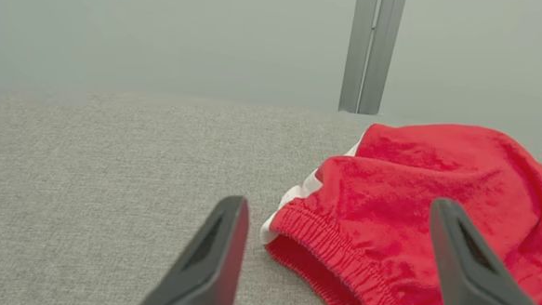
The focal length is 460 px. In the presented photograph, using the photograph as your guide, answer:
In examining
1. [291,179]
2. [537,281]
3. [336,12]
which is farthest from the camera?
[336,12]

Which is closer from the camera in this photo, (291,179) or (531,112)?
(291,179)

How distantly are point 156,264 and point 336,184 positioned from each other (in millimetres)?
108

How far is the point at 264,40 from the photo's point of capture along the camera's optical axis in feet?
2.447

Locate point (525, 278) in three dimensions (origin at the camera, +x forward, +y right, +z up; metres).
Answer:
(0.232, 0.143, -0.070)

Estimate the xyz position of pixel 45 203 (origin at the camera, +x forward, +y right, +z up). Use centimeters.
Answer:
(29.5, -14.0, -3.2)

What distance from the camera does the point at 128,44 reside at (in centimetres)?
76.2

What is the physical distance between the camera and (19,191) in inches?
12.02

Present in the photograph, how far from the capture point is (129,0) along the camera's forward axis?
28.72 inches

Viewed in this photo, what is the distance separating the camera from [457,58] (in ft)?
2.421

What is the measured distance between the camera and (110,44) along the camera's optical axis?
76.4 centimetres

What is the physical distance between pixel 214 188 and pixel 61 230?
96 mm

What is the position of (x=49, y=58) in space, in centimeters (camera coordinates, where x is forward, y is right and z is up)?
(78.1, -35.5, 15.3)

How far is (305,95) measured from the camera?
2.574ft

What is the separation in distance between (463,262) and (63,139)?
0.352m

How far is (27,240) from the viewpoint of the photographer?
0.870 ft

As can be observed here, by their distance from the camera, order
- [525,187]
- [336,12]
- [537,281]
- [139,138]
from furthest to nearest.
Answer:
1. [336,12]
2. [139,138]
3. [525,187]
4. [537,281]

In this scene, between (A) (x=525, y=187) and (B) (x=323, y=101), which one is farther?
(B) (x=323, y=101)

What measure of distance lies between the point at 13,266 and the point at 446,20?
68.1 centimetres

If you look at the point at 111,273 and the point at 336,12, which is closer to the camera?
the point at 111,273

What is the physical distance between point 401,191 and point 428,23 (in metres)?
0.547

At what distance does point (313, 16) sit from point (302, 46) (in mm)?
51

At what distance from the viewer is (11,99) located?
443mm
